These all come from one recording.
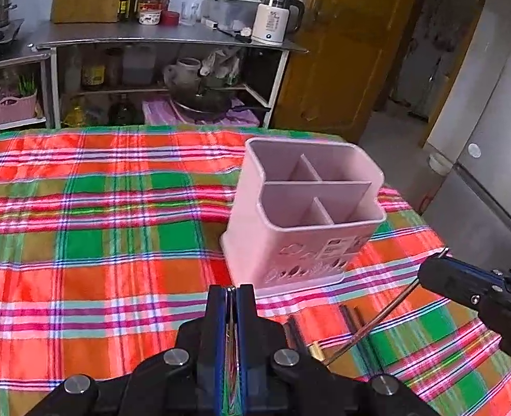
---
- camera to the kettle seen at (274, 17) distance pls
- That's 121.1 cm.
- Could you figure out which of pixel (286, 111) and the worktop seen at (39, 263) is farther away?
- Looks like pixel (286, 111).
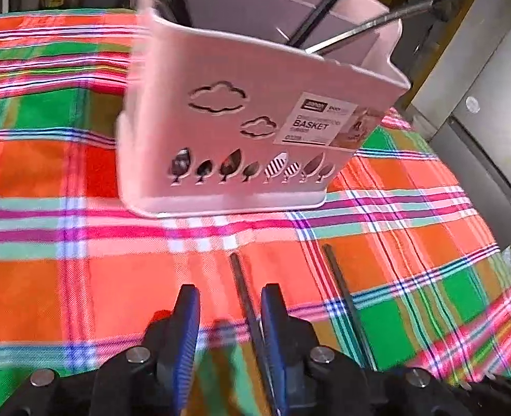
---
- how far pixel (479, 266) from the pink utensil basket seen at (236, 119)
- I get 27.8 cm.
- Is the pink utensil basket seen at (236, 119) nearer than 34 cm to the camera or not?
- Yes.
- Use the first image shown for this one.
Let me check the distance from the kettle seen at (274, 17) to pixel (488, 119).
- I get 97.0 cm.
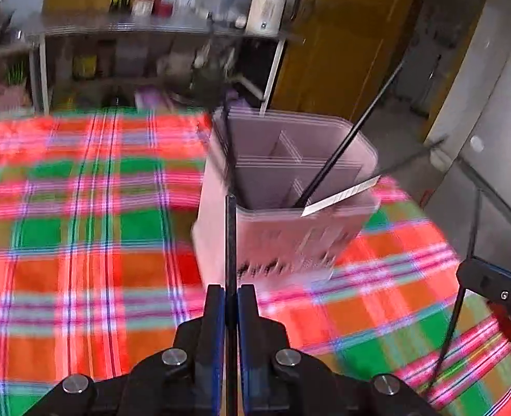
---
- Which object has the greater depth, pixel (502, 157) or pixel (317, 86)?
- Pixel (317, 86), I'd say.
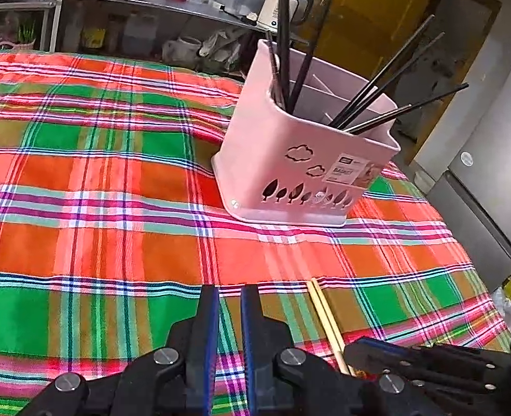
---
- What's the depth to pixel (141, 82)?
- The camera is 44.6 cm from pixel (141, 82).
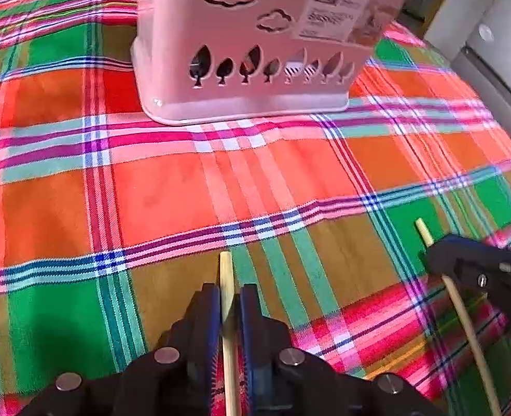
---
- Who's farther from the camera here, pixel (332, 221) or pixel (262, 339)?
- I think pixel (332, 221).
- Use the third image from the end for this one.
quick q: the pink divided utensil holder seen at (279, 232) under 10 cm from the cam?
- No.
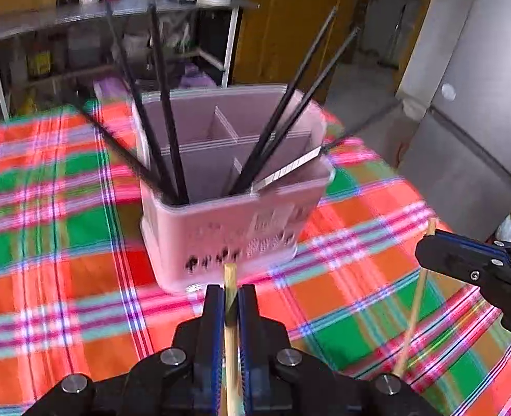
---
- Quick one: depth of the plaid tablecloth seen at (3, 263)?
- 23.8 cm from the camera.
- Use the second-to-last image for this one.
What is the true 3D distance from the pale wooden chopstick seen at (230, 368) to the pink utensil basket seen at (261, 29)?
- About 15.1 cm, straight-line.
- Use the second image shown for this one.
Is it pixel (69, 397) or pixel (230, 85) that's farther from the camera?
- It would be pixel (230, 85).
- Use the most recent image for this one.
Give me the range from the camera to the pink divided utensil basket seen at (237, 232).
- I'd say 25.4 cm.
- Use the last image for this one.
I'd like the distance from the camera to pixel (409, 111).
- 251.2 cm from the camera.
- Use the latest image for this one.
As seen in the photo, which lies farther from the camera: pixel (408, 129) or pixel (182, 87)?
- Pixel (408, 129) is farther.
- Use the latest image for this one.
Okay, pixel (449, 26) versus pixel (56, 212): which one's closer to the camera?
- Going with pixel (56, 212).
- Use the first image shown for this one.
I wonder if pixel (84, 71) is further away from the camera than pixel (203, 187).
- Yes.
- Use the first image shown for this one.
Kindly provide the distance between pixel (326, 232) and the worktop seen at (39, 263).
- 30.5 cm
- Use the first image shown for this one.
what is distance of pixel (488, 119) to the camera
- Approximately 93.1 cm.
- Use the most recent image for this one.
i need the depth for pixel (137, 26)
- Somewhere near 134.4 cm.
